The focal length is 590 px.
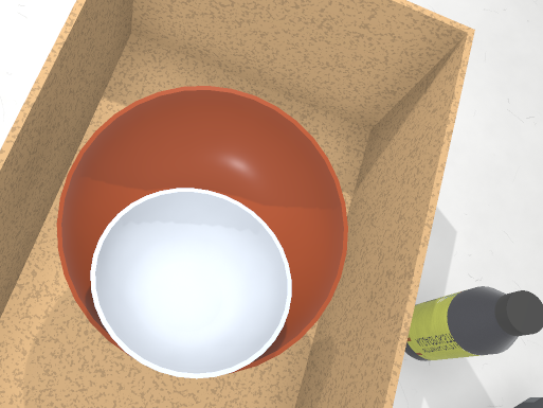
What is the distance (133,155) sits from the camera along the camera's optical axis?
426 millimetres

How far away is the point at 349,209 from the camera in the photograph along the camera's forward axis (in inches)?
21.88

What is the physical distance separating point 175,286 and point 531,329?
0.246 metres

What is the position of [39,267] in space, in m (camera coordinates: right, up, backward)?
(-0.190, -0.052, -0.469)

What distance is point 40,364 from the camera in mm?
447

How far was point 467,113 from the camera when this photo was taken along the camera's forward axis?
63.2cm

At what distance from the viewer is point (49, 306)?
0.462m

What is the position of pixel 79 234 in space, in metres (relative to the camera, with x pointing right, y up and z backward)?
(-0.132, -0.021, -0.397)

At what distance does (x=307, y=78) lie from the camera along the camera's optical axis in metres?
0.543

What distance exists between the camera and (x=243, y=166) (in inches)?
17.82

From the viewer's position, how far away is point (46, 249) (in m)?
0.475

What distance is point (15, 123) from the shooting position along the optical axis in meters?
0.331

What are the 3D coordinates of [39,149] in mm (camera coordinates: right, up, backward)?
(-156, 36, -386)
